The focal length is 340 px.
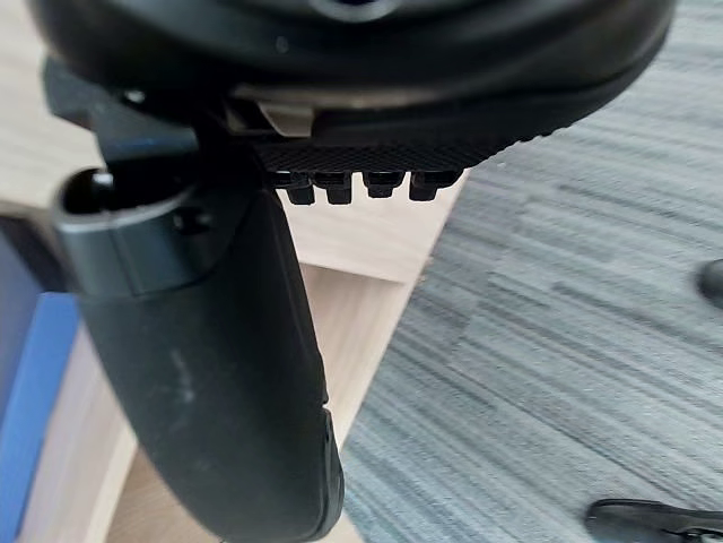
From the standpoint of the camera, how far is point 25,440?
31.8cm

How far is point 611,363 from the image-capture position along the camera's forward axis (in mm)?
494

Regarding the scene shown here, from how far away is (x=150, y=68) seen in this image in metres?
0.044

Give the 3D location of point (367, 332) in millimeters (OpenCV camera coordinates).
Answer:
(0, 105, 629)

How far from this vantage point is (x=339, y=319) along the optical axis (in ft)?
2.162

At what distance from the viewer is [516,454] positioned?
0.542 meters

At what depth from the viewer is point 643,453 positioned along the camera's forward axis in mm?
466

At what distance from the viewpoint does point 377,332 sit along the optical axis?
0.632 m

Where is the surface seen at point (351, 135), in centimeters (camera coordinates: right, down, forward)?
(-0.3, -2.5, 6.1)

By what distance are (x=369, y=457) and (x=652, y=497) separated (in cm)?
44.1

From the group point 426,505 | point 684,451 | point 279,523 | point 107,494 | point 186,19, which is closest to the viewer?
point 186,19

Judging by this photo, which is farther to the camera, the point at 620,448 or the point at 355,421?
the point at 355,421

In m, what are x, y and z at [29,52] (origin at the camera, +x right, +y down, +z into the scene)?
(-0.170, -0.112, 0.165)

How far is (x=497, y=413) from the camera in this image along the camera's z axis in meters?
0.560

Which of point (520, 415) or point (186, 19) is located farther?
point (520, 415)

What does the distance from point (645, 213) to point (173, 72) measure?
62.3 cm

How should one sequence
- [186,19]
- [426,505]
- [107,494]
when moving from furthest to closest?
[426,505]
[107,494]
[186,19]

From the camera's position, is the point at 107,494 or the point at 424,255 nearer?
the point at 107,494

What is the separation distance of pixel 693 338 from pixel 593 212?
0.708 feet

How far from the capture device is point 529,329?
1.808 ft

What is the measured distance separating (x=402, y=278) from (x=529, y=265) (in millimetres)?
209

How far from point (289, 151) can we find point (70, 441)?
14.54 inches

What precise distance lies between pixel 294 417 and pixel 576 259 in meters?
0.573
